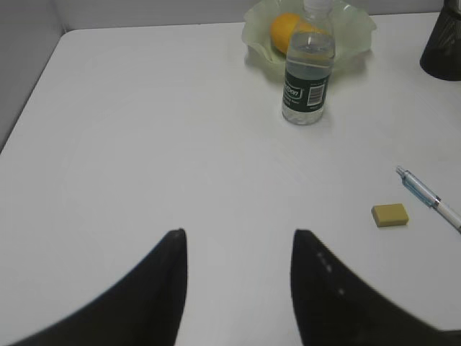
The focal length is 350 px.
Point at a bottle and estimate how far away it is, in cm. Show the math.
Position in the image: (311, 50)
Opposite edges: (286, 59), (332, 63)
Apparent span = sqrt((332 - 286)^2 + (63 - 59)^2) = 46 px
Real span ≈ 5.6 cm
Depth = focal length * real span / apparent span = 350 * 5.6 / 46 = 42.6 cm
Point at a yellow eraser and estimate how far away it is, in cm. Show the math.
Position in the image: (386, 214)
Opposite edges: (373, 216), (406, 213)
Apparent span = sqrt((406 - 373)^2 + (216 - 213)^2) = 33 px
Real span ≈ 3.5 cm
Depth = focal length * real span / apparent span = 350 * 3.5 / 33 = 37.1 cm
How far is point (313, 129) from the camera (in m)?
0.489
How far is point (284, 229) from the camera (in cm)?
38.8
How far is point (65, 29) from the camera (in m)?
0.682
